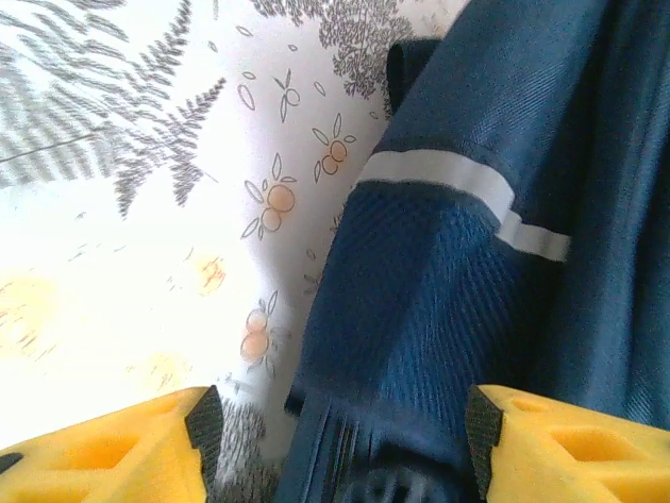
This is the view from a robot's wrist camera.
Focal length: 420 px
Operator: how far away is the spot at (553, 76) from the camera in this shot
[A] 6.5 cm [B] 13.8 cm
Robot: [B]
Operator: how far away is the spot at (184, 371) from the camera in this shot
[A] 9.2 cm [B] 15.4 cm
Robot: [B]
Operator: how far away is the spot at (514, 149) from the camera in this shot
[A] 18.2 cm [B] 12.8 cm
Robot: [B]
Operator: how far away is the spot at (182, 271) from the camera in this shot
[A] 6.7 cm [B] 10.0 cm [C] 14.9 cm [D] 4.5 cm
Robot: [C]
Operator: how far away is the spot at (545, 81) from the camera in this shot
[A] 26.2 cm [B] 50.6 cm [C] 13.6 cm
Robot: [C]
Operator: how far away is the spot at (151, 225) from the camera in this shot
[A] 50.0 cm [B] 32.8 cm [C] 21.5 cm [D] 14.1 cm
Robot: [D]
